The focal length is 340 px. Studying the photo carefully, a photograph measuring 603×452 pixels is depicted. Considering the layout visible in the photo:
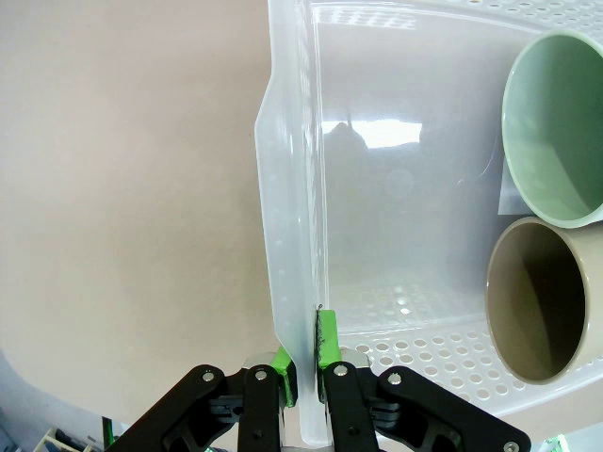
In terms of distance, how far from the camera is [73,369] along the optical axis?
30.1cm

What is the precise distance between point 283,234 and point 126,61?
0.176 m

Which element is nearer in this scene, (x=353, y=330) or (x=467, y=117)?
(x=467, y=117)

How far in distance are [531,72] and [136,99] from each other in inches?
9.47

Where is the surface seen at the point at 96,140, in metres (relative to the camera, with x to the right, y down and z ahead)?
(-0.144, -0.064, 0.205)

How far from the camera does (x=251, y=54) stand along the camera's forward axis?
17.7 cm

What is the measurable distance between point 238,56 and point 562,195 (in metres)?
0.205

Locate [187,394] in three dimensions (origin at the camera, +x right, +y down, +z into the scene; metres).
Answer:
(-0.034, 0.049, 0.091)

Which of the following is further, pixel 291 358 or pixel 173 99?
pixel 173 99

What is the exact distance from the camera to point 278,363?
109 millimetres

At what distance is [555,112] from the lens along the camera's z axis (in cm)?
15.4

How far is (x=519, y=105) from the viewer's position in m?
0.157

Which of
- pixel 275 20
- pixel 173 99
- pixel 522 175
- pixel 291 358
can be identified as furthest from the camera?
pixel 173 99

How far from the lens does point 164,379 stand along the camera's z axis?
10.97 inches

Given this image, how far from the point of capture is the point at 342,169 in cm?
19.9

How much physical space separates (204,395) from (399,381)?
0.059 metres

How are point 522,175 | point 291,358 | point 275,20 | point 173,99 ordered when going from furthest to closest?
point 173,99
point 522,175
point 291,358
point 275,20

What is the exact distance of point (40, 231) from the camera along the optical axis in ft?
0.786

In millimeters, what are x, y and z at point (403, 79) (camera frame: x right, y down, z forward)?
(59, -87, 176)

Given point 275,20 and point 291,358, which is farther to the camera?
point 291,358

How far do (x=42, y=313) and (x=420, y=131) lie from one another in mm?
379

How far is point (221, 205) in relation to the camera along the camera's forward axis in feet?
0.694

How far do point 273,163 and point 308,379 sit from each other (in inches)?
3.18
